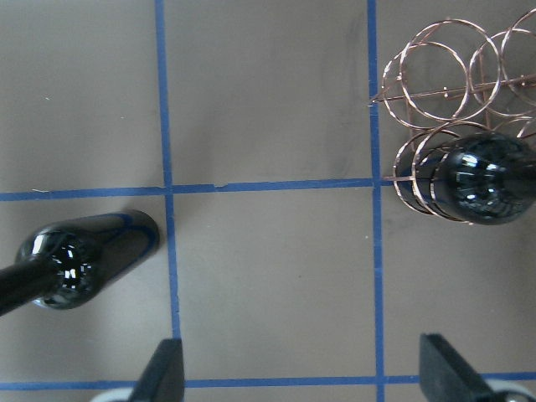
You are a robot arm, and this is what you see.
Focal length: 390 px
The remaining forward travel before the fingers are even with the bottle at pixel [65, 263] is 5.4 inches.
Aligning the TCP with the bottle at pixel [65, 263] requires a shift to the left.
